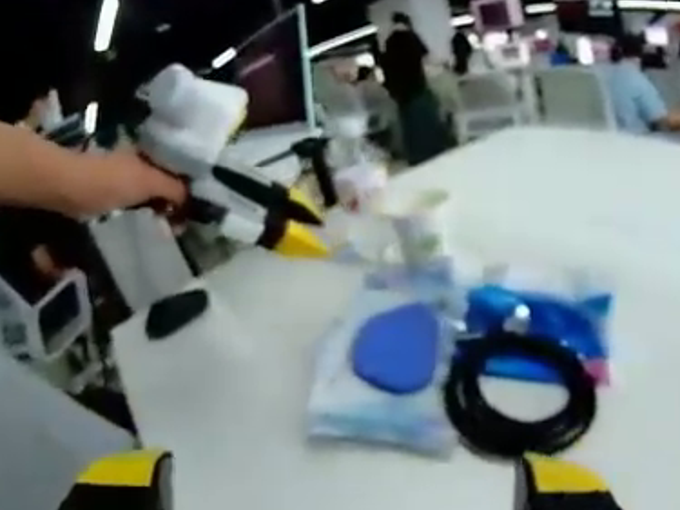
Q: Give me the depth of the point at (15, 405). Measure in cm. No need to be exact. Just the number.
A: 21
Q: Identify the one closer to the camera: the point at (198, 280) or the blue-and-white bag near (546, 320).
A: blue-and-white bag near (546, 320)
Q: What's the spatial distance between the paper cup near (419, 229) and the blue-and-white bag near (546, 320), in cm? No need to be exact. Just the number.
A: 16
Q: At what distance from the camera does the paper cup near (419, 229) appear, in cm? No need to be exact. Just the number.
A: 39
